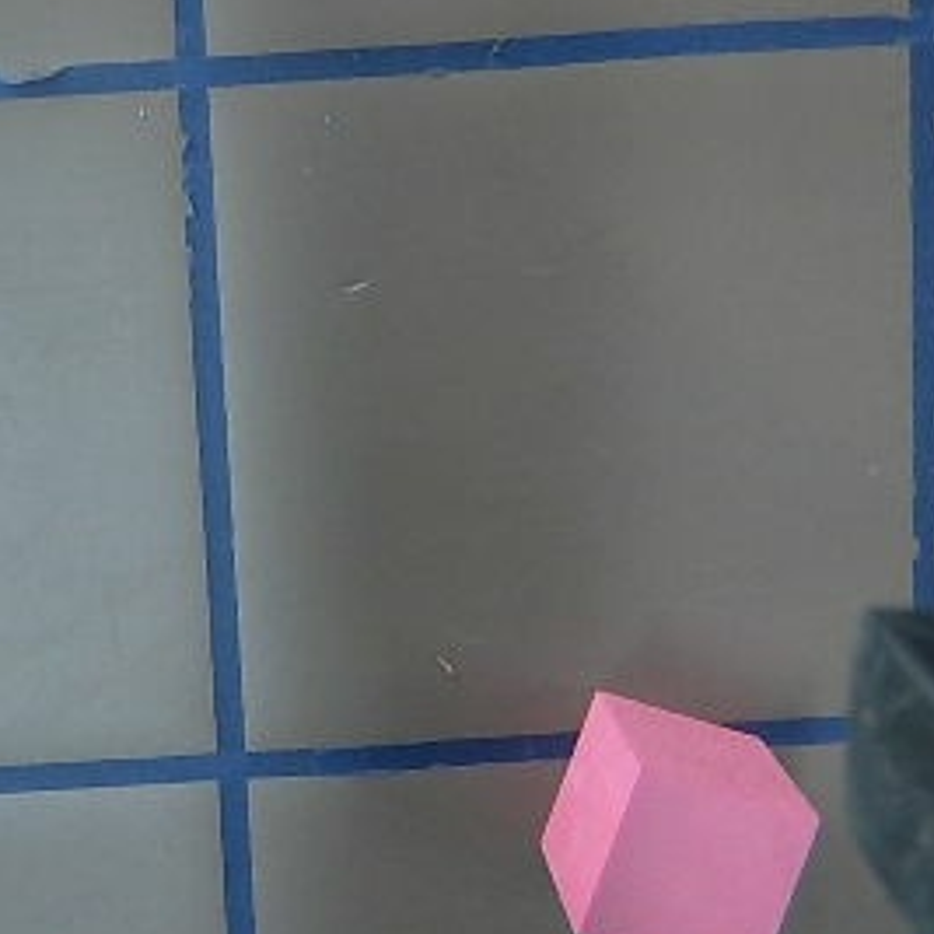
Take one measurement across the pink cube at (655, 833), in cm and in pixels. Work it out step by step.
Actual size ≈ 7.8 cm
Edges: (558, 801), (797, 881)
Size in the image = √((797 − 558)² + (881 − 801)²) = 252 px
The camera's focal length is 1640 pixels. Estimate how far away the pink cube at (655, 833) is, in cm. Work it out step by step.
Depth = focal length × actual size / size in the image = 1640 × 7.8 / 252 = 50.8 cm
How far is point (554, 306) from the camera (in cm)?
54.2
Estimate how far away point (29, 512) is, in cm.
55.1
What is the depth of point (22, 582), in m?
0.554
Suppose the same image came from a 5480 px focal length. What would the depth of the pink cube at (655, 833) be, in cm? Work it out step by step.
Depth = focal length × actual size / size in the image = 5480 × 7.8 / 252 = 169.6 cm
